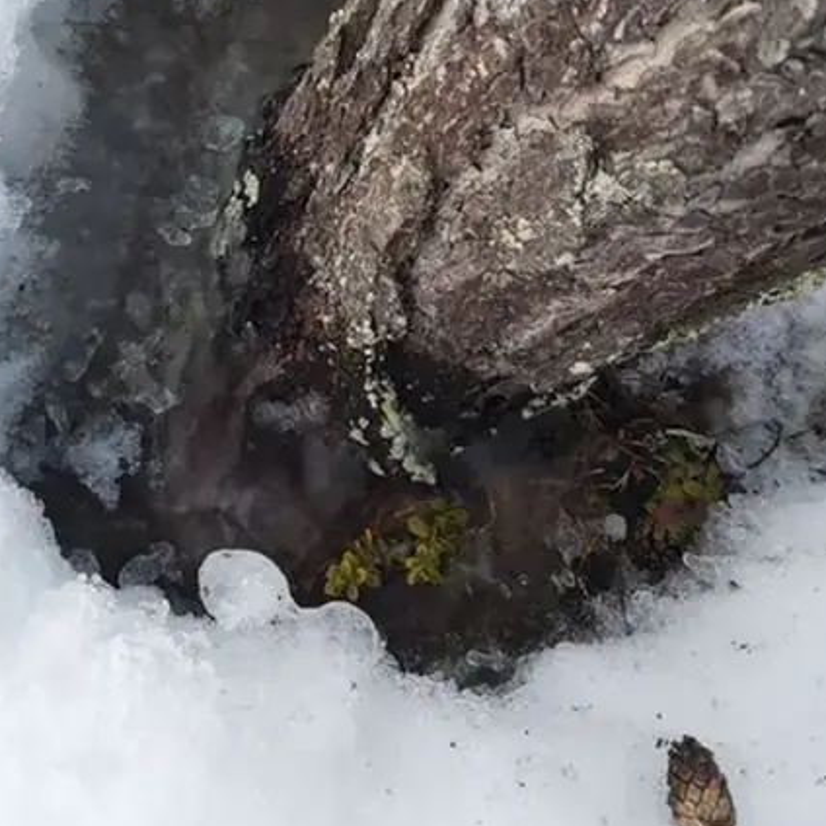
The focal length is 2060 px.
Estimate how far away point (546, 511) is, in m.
1.05
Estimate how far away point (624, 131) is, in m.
0.70
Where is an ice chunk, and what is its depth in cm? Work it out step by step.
Position in the image: (244, 589)
Edges: (199, 571), (295, 610)
Apparent size = sqrt((295 - 199)**2 + (610 - 571)**2) = 104 px
Real size ~ 5.0 cm
Depth = focal length * real size / apparent size = 2060 * 5.0 / 104 = 99.0 cm
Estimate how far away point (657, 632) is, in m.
0.98
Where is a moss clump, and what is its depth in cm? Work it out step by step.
Position in the image: (400, 548)
Edges: (324, 589), (466, 515)
Apparent size = sqrt((466 - 324)**2 + (589 - 515)**2) = 160 px
Real size ~ 8.0 cm
Depth = focal length * real size / apparent size = 2060 * 8.0 / 160 = 103.0 cm
